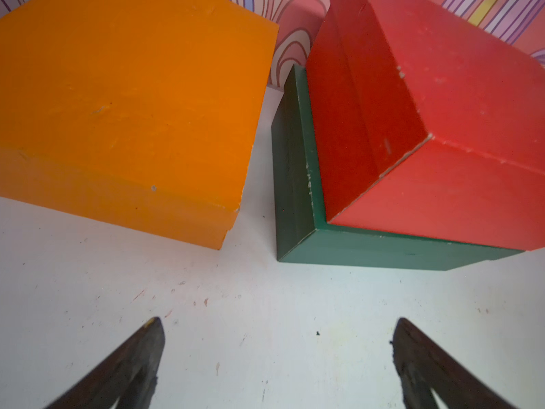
Let me know how far beyond point (499, 212) point (107, 223) sits along the viewing direction.
[1] 3.5 cm
[2] 10.5 cm
[3] 2.0 cm
[4] 6.1 cm

4

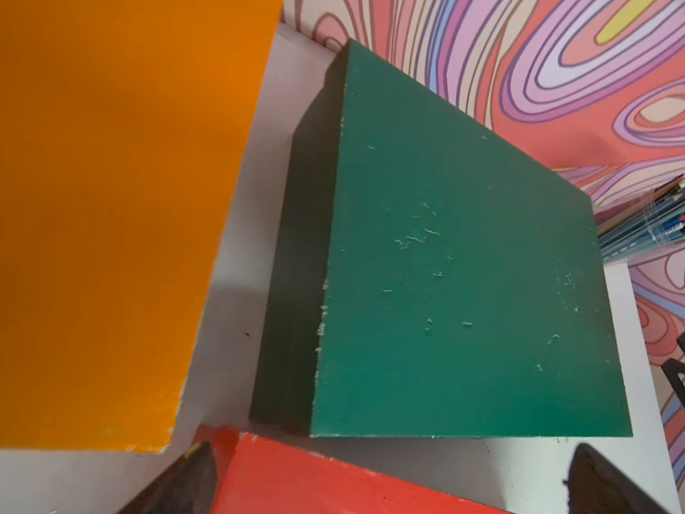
Let me know how far beyond point (196, 68) point (440, 143) sits along the viewing direction.
[1] 15.4 cm
[2] 51.1 cm
[3] 28.1 cm
[4] 8.5 cm

4

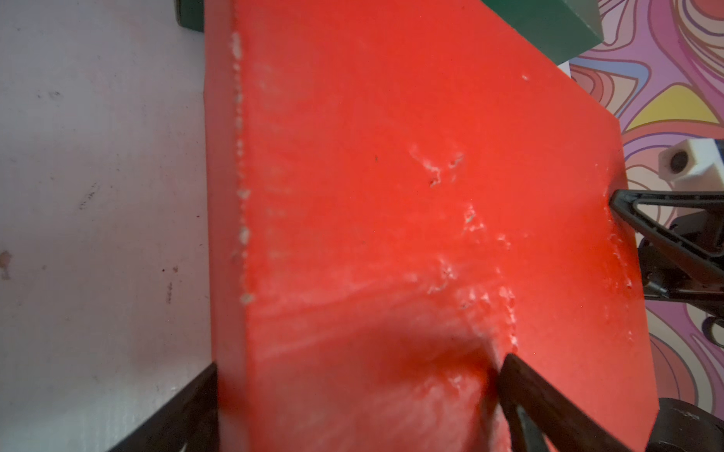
Let me know how far beyond point (478, 131) point (665, 326) sits along the viewing direction.
[1] 20.8 cm
[2] 10.7 cm
[3] 40.4 cm

3

